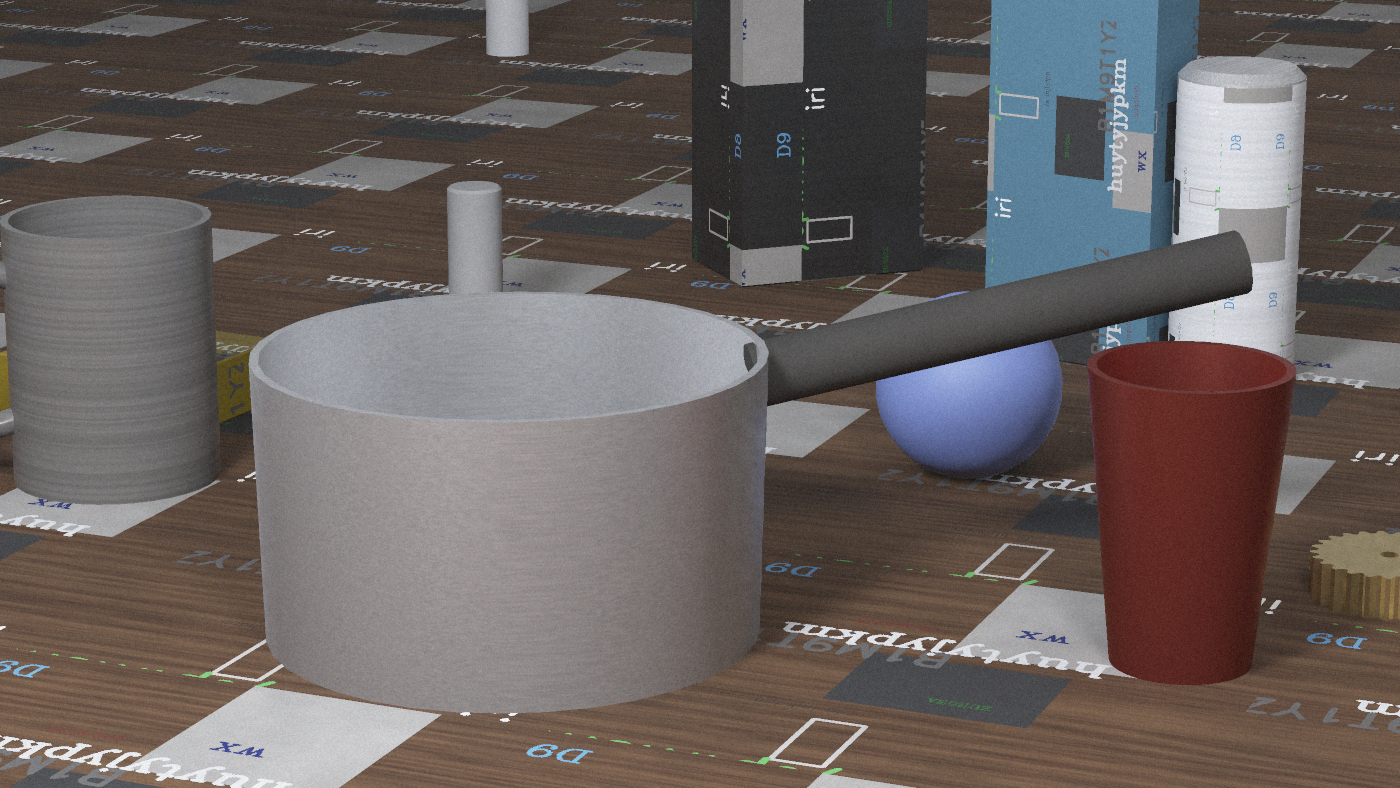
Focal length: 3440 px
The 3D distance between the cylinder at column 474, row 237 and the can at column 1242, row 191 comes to 0.34 m.
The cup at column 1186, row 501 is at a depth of 1.07 m.
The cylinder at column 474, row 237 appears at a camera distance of 1.52 m.
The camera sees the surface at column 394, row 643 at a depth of 1.07 m.
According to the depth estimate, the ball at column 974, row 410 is 1.28 m from the camera.
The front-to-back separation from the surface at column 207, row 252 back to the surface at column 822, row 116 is 0.32 m.
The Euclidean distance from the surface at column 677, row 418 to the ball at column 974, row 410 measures 0.24 m.
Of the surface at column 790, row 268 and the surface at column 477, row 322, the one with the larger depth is the surface at column 790, row 268.
